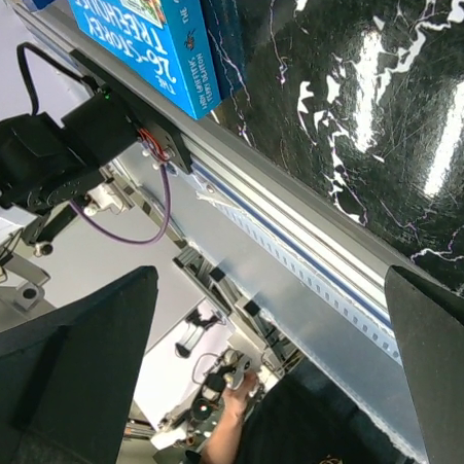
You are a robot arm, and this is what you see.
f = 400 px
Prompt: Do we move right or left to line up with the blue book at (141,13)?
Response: Left.

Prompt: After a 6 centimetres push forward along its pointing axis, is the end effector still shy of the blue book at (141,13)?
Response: Yes.

